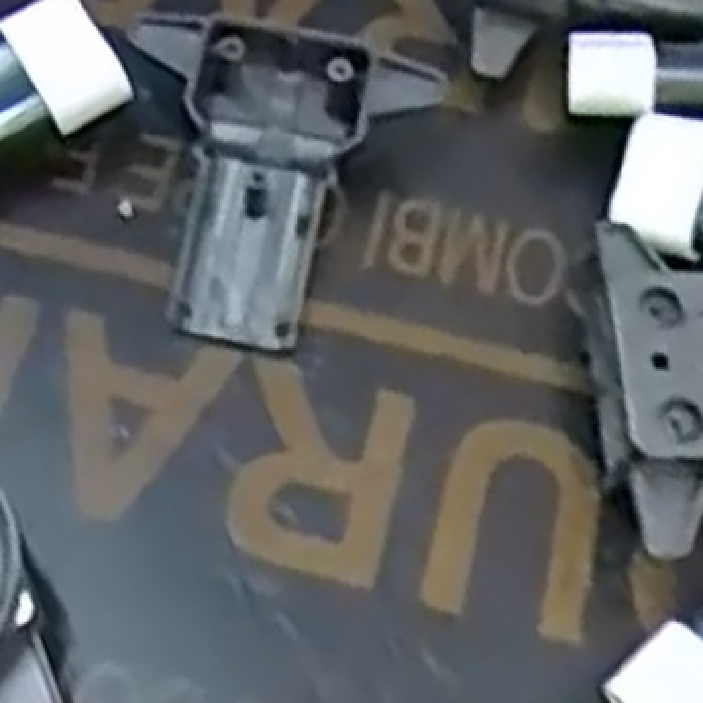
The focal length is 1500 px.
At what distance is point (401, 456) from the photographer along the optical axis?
0.875 feet

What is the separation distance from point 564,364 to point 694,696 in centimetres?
6.4

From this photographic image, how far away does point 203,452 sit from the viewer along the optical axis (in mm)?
263

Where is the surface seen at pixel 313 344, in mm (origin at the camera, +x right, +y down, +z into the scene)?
(-7, -1, 272)

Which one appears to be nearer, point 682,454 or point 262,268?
point 682,454

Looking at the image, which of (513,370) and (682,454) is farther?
(513,370)

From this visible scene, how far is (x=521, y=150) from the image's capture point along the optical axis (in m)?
0.30

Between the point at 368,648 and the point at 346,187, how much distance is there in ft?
0.28

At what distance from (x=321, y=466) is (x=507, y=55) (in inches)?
3.56

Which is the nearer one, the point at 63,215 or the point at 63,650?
the point at 63,650

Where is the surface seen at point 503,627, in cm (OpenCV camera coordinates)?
(2.5, 4.5, 25.6)

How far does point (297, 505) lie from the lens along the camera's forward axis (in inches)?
10.28

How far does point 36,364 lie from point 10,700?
0.06 metres

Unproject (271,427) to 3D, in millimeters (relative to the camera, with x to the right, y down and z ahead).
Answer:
(-14, 13, 266)

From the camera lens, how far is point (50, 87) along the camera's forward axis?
266mm

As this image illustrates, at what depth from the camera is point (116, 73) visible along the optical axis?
0.883 feet

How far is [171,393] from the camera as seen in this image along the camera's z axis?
0.27m

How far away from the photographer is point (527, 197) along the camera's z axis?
0.30 m

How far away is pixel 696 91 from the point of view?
280 millimetres

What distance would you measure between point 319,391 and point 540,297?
1.82 inches

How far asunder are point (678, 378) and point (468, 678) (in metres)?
0.06
